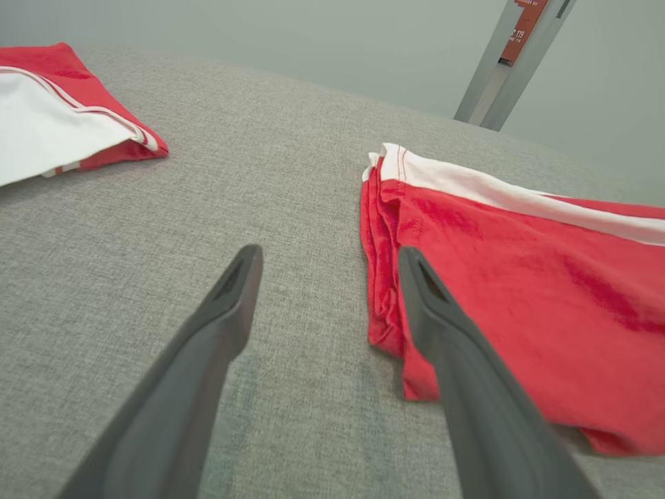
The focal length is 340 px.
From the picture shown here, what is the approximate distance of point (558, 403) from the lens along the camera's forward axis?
5.59 inches

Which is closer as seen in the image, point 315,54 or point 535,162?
point 535,162

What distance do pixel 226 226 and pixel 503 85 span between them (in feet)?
2.120

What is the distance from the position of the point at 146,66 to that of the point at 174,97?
2.92 inches

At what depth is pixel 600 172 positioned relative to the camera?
346 mm

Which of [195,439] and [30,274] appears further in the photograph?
[30,274]

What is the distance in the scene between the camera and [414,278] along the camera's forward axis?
9.1 cm

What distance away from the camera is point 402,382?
0.474 feet

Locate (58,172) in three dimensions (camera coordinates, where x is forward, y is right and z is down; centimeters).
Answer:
(17.5, -15.0, -4.2)

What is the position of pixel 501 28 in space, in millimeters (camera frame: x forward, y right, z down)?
(556, 285, -373)

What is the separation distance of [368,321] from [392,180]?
94mm

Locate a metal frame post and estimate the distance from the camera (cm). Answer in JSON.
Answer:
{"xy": [500, 68], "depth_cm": 60.8}

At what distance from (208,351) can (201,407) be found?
0.036ft

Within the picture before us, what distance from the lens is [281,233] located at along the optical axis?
0.185 meters

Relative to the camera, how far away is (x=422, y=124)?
0.332 metres

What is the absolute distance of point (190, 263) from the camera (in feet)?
0.527

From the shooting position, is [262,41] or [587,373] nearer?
[587,373]

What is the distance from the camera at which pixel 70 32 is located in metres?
0.595
